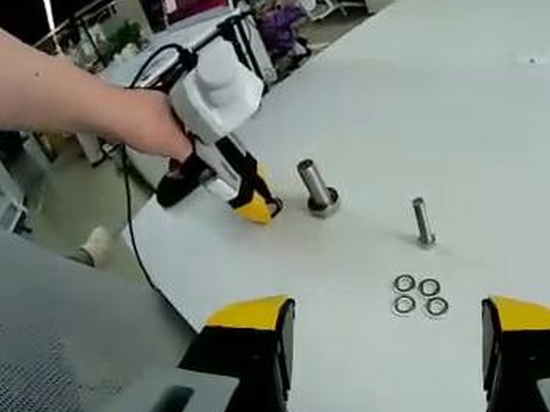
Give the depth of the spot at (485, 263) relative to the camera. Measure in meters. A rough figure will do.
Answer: Estimated at 0.24 meters.
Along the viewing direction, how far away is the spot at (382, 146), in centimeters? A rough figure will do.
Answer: Looks like 41 centimeters.
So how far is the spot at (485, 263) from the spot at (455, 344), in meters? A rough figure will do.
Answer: Looks like 0.08 meters.
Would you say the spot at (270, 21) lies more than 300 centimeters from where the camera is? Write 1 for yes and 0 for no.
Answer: 0
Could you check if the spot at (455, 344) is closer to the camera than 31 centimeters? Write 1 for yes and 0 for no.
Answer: 1
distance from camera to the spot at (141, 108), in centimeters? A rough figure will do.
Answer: About 29 centimeters.
